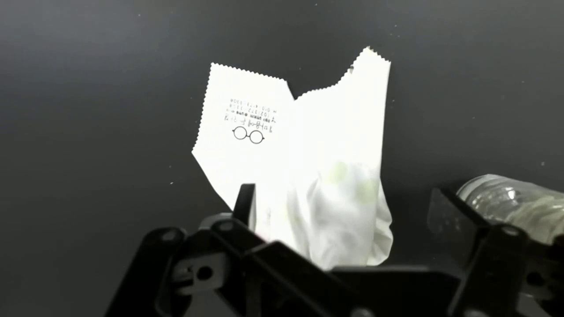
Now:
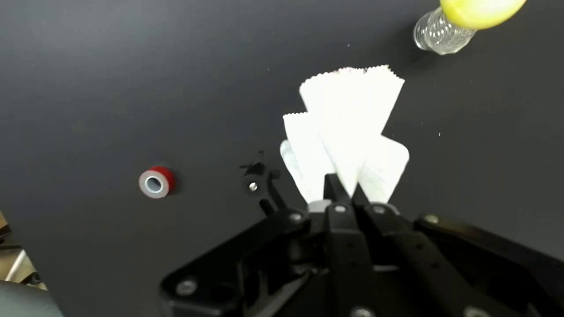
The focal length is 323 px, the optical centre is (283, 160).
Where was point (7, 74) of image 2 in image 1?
out of view
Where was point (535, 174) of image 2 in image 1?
out of view
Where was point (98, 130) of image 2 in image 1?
out of view
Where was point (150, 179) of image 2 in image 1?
out of view
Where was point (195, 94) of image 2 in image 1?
[30, 186]
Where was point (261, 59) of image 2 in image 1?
[162, 162]
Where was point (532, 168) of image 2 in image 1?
out of view
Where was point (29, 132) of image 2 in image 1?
out of view
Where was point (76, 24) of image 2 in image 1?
out of view
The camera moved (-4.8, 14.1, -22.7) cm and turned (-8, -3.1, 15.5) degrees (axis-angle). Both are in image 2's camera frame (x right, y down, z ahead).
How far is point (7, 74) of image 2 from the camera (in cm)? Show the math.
Same point in image 1: out of view, so can't triangulate
Depth by eye ≈ 52.9 cm
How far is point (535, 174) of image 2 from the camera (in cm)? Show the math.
Same point in image 1: out of view, so can't triangulate
Depth by eye ≈ 50.4 cm
